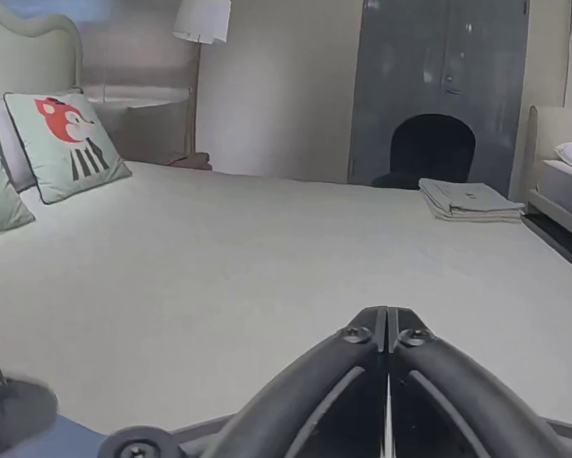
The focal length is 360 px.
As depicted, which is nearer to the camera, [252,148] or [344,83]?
[344,83]

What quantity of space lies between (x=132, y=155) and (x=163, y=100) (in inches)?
20.60

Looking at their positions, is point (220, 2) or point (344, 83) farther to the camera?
point (344, 83)

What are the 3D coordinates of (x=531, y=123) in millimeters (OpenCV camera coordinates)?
(1994, -824, 2334)

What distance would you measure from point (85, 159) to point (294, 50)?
2091 mm

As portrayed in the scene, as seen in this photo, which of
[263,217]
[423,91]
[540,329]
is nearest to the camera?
[540,329]

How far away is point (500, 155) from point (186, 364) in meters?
2.999

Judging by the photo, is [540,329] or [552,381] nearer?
[552,381]

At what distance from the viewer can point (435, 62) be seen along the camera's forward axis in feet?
8.034

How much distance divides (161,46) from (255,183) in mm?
1682

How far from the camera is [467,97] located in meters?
2.491

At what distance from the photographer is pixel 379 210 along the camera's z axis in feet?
3.534

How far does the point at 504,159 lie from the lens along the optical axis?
8.557ft

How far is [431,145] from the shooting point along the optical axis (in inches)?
72.98

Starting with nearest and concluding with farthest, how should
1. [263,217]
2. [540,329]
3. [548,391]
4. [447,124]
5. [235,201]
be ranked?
[548,391] → [540,329] → [263,217] → [235,201] → [447,124]

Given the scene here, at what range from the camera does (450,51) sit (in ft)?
7.822

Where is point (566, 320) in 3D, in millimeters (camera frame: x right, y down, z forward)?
(476, 193, 490)

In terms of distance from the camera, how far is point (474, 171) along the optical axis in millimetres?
2711

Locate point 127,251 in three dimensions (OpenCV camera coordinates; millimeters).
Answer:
(-356, 61, 769)

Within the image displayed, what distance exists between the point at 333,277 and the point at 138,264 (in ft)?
1.315

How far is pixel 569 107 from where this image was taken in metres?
2.258

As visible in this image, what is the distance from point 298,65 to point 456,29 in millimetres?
1349

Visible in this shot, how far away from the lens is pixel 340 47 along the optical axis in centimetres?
257.7
